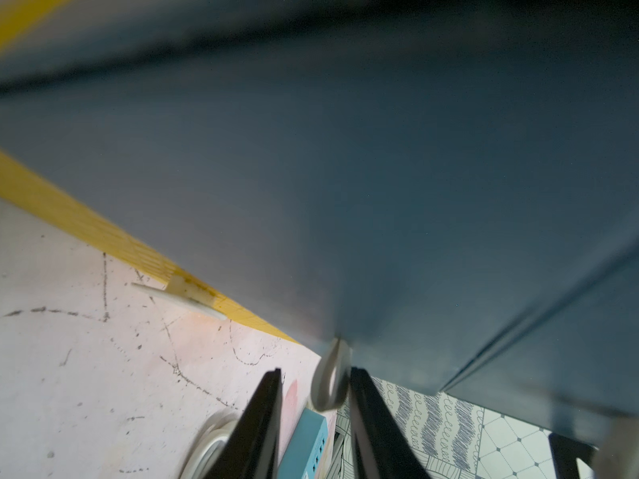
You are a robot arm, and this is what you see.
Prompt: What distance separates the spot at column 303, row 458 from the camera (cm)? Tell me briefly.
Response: The spot at column 303, row 458 sits 33.2 cm from the camera.

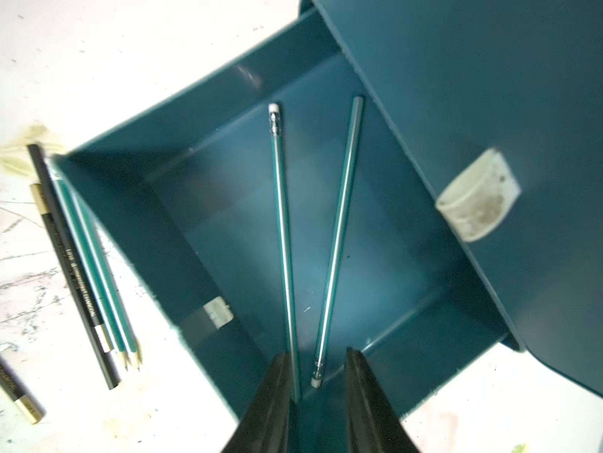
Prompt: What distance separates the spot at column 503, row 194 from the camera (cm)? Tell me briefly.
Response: The spot at column 503, row 194 sits 7.0 cm from the camera.

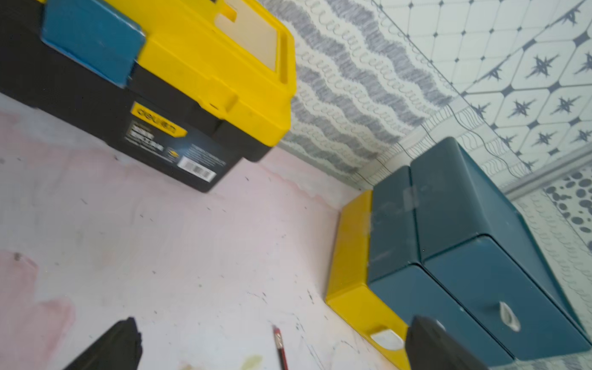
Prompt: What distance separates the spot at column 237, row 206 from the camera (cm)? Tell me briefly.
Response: The spot at column 237, row 206 sits 40.1 cm from the camera.

